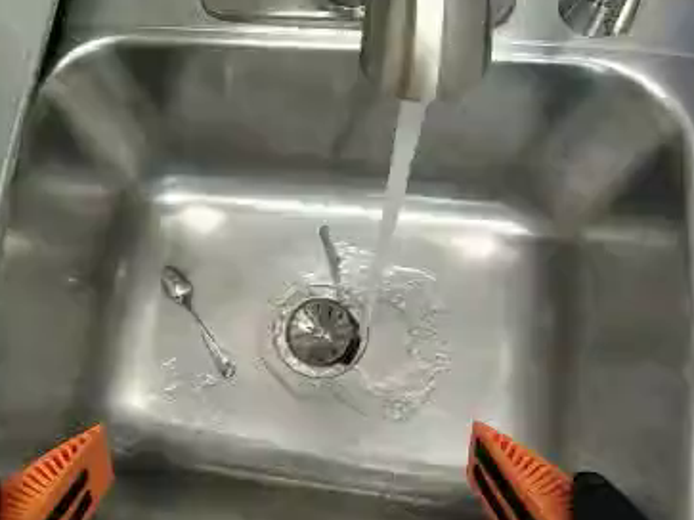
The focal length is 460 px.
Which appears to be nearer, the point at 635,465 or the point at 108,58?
the point at 635,465

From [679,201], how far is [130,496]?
509 millimetres

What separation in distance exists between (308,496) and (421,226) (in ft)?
1.108

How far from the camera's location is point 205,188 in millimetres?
571

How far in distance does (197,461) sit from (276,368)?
0.142m

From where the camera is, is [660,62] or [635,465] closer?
[635,465]

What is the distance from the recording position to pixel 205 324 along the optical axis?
1.778 feet

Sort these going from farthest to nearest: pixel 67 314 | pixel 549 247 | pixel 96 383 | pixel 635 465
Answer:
pixel 549 247 > pixel 96 383 > pixel 67 314 > pixel 635 465

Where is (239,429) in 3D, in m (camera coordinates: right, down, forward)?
(-0.126, 0.200, 0.504)

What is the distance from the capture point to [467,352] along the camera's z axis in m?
0.538

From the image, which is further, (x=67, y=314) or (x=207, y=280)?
(x=207, y=280)

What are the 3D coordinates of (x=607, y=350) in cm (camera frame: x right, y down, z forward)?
(22.1, 8.1, 41.5)

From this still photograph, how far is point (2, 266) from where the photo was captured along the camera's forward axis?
1.170 ft

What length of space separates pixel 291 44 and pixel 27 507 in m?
0.400

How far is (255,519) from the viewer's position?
35.3 cm

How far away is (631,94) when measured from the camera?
0.421 m

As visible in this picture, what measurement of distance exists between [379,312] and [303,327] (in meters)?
0.094

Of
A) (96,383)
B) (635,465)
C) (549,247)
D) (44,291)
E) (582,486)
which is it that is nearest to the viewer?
(582,486)

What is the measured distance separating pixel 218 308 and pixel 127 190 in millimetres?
179

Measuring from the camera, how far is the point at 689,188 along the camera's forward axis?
15.43 inches

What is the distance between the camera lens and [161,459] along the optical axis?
471mm

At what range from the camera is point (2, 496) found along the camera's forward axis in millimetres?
110

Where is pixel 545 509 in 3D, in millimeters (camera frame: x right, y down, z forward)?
(56, 71, 127)
